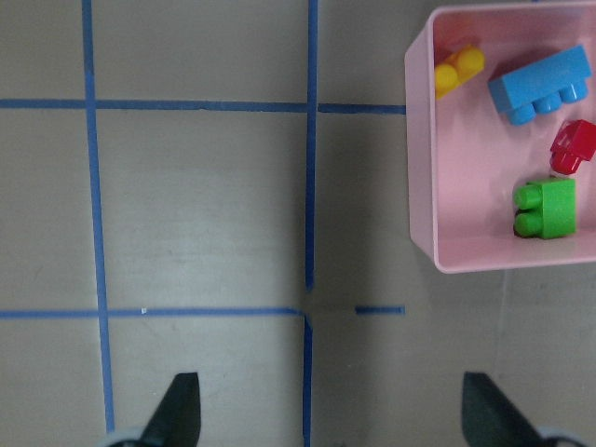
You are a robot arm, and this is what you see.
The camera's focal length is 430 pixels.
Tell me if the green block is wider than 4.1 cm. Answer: yes
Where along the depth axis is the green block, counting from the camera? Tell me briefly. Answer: Roughly 47.5 cm from the viewpoint.
